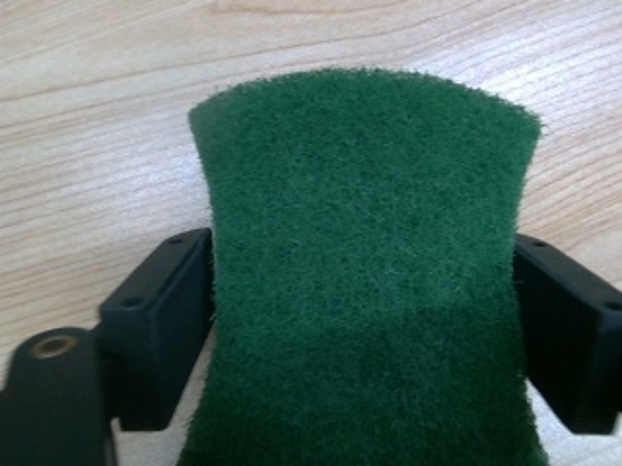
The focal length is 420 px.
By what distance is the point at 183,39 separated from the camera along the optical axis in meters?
0.12

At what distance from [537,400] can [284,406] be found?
61mm

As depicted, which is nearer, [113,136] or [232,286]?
[232,286]

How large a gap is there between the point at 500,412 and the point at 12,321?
117 millimetres

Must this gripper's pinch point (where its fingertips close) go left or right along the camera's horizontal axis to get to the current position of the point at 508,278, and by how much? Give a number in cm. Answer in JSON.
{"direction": "right", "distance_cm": 2.7}

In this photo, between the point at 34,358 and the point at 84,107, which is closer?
the point at 34,358

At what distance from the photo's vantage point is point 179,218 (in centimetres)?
11.3

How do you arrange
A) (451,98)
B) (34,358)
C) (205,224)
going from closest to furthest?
(34,358), (451,98), (205,224)

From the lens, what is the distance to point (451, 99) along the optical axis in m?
0.08

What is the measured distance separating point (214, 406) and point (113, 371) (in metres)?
0.02

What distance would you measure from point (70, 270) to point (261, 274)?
68 mm

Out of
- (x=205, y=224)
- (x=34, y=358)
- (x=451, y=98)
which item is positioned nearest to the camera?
(x=34, y=358)

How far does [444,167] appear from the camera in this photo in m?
0.07

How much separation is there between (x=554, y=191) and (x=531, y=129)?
0.108 ft

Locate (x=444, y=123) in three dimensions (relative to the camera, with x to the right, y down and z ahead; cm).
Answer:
(2.5, -2.1, 7.9)

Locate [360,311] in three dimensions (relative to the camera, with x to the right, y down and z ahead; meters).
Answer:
(0.008, 0.013, 0.070)

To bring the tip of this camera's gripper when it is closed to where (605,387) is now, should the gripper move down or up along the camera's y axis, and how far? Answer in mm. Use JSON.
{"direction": "down", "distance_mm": 17}

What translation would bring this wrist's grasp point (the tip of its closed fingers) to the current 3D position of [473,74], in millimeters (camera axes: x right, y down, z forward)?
(36, -52, 4)

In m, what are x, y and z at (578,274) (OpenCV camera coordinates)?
(0.046, 0.007, 0.072)

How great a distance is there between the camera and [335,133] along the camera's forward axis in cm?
7.4

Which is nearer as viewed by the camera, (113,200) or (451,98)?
(451,98)

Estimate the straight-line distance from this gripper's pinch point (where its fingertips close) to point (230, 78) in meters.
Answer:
0.06

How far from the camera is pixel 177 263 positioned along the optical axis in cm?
7.7

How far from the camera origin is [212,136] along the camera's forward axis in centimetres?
7.7

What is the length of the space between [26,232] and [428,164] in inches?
4.14

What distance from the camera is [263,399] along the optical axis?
2.73 inches

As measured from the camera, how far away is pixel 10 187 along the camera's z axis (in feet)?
0.38
